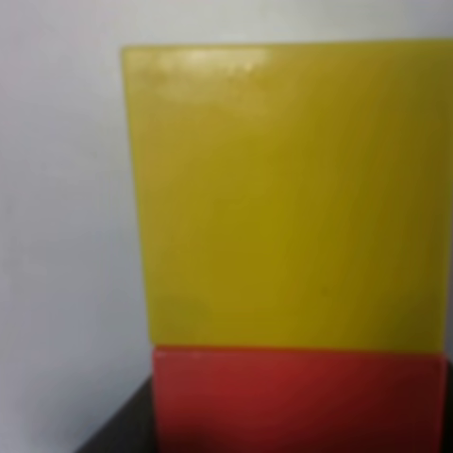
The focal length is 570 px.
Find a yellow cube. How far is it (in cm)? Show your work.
Location: (294, 164)
Opposite edges: (137, 195), (451, 195)
Size in the image = 451 − 137 = 314 px
Actual size ≈ 4.8 cm
Distance = focal length × actual size / size in the image = 570 × 4.8 / 314 = 8.7 cm
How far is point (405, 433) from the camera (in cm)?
9.8
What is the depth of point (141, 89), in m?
0.08
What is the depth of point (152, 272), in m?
0.09
